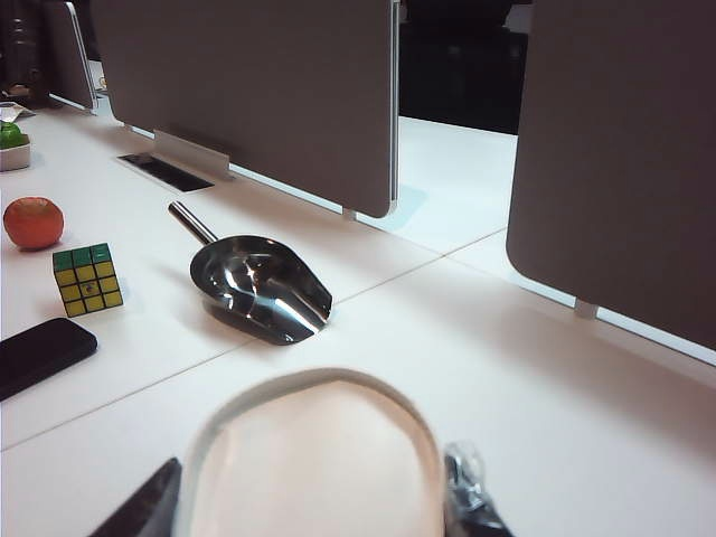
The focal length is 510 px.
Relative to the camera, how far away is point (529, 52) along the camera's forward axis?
1.601ft

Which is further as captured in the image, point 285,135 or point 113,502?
point 285,135

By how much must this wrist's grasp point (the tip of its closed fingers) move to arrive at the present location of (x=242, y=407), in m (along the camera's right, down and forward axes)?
(-0.017, -0.008, 0.012)

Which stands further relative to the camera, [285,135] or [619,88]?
[285,135]

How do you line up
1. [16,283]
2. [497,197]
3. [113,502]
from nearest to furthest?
[113,502] → [16,283] → [497,197]

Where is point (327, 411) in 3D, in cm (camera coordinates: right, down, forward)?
(-0.8, 2.9, 10.3)

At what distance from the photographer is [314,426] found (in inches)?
3.99

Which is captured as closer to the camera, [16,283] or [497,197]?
[16,283]

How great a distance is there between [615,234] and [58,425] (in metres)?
0.514

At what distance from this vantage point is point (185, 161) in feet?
3.718

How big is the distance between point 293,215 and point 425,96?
952 mm

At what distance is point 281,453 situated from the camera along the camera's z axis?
0.326ft

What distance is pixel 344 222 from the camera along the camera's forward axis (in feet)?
2.653

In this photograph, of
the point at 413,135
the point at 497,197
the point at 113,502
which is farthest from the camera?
the point at 413,135

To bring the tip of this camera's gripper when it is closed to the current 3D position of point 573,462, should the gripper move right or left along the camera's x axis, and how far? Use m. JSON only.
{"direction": "right", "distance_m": 0.160}

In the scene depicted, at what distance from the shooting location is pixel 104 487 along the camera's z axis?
14.03 inches

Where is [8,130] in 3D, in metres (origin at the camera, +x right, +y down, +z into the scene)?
(-0.769, -0.295, 1.100)

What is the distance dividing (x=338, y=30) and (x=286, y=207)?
30.3 cm

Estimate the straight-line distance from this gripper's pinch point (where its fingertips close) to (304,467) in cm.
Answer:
0.3

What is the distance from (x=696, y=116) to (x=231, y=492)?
449mm

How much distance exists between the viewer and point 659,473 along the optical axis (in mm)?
361

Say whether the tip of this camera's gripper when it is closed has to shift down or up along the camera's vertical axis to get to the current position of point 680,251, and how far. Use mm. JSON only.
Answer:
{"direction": "up", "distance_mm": 51}

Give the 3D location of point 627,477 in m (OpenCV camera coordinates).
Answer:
(0.184, 0.148, 0.359)

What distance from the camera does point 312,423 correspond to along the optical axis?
10.2 cm

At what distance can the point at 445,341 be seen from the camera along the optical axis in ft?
1.675

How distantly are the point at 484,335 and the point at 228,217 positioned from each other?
489mm

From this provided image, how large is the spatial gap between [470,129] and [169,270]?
101.5 centimetres
